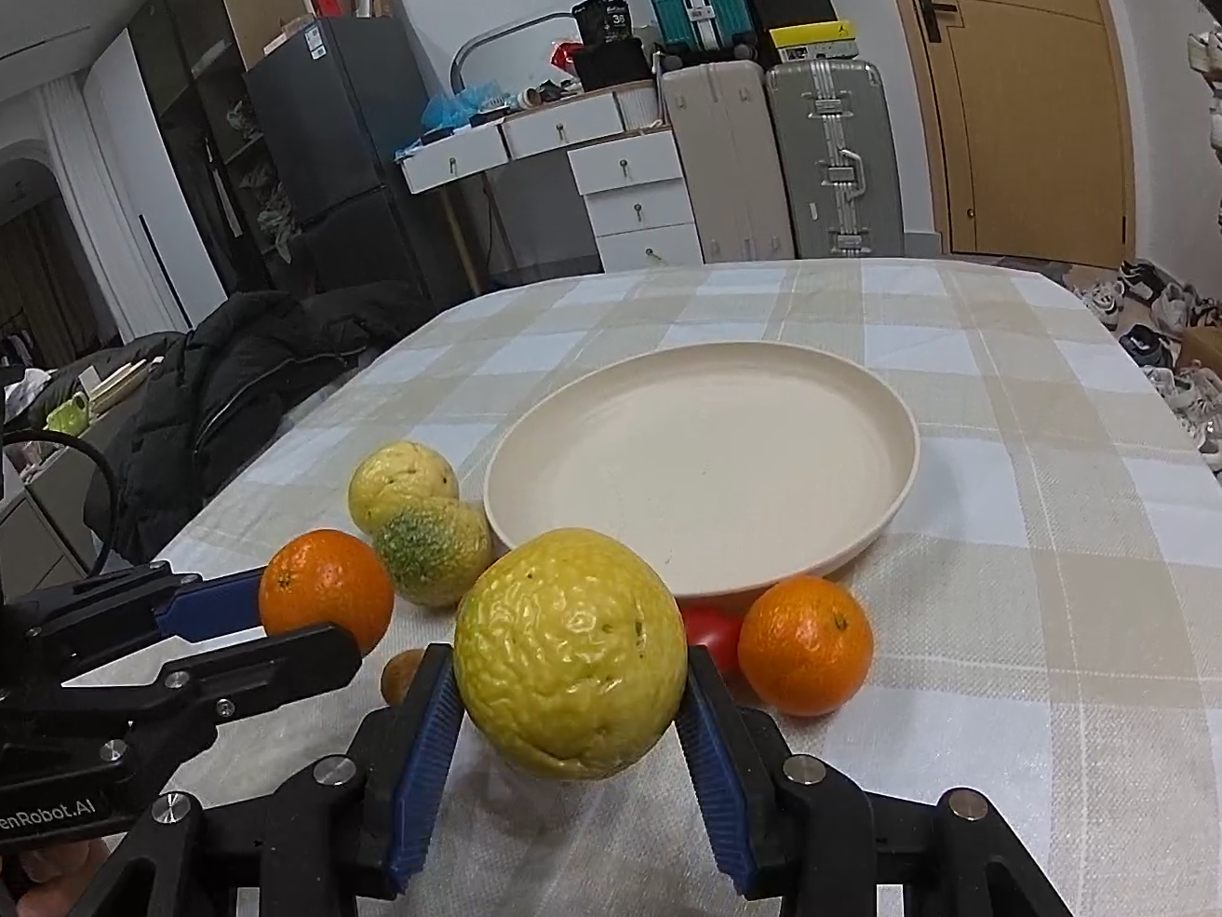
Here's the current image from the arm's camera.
1. Would moving the dark jacket located at x=221, y=389 left or right bring it to the horizontal centre of the image?
Right
2. With respect to the image's vertical axis, is the plate located at x=744, y=465 displaced down or up from the tomato located at x=713, y=628?
Up
3. one word, left or right: which side of the dark jacket located at x=221, y=389 is the plate located at x=744, y=465 on in the picture?
Right
4. In relation to the bumpy yellow citrus located at x=568, y=650, is the dark jacket located at x=221, y=389 right or left in the image?
Left
5. Would getting the bumpy yellow citrus located at x=568, y=650 to the dark jacket located at x=221, y=389 involve moving it closer to the camera or farther from the camera?
Farther
